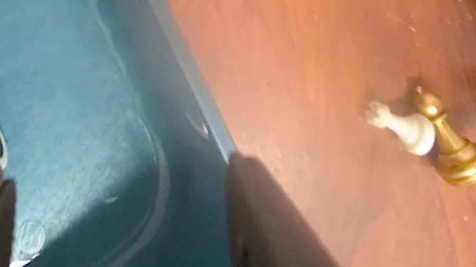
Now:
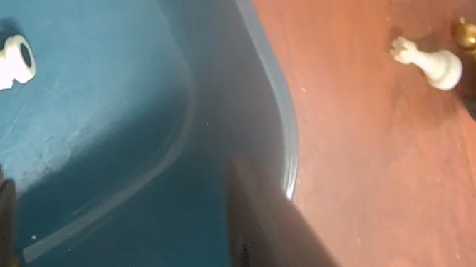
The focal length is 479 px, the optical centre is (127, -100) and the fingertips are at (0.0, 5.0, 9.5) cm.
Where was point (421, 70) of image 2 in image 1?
[395, 133]
